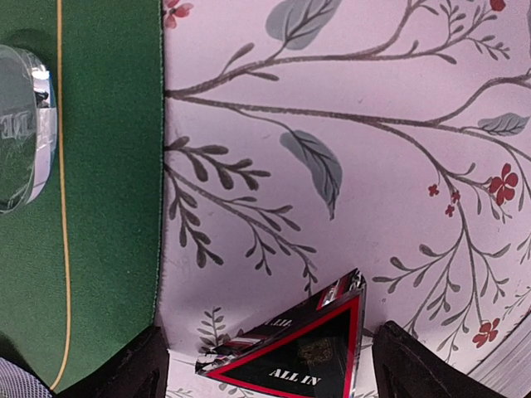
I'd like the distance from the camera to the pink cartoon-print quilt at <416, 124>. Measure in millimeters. There isn't a pink cartoon-print quilt in this view.
